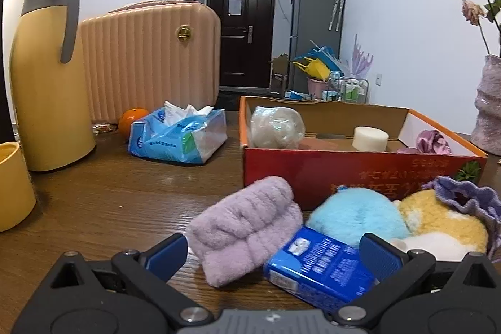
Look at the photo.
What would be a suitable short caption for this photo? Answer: A robot gripper faces a cluttered table with a red box, soft toys, a rolled purple cloth and tissues.
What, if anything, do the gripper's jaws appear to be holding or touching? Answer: The open jaws are around a small blue-and-white packet, but it's not clear that they are gripping it.
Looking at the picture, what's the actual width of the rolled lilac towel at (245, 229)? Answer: 0.059 m
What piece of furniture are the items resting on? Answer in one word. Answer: Table
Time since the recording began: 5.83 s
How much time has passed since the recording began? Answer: 5.83 s
